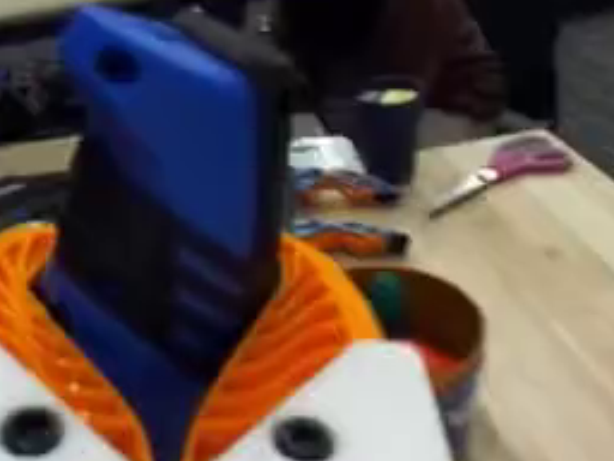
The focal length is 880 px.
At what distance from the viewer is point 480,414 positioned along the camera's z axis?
71.3 cm

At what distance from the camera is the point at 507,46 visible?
196.9cm

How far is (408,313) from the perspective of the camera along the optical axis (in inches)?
27.08

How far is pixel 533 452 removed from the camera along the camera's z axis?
2.218ft

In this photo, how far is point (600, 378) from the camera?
0.748 metres

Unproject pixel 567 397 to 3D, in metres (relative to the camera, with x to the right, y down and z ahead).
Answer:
(0.196, 0.128, 0.728)

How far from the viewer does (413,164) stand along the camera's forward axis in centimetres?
103.8

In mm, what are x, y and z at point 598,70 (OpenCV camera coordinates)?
(1078, -608, 3546)

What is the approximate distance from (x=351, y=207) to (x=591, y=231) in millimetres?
241

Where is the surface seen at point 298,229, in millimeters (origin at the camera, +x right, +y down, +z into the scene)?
(-11, -1, 938)

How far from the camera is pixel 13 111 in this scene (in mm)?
2701

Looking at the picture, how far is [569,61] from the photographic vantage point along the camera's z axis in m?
3.635

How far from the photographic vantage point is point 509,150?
42.85 inches
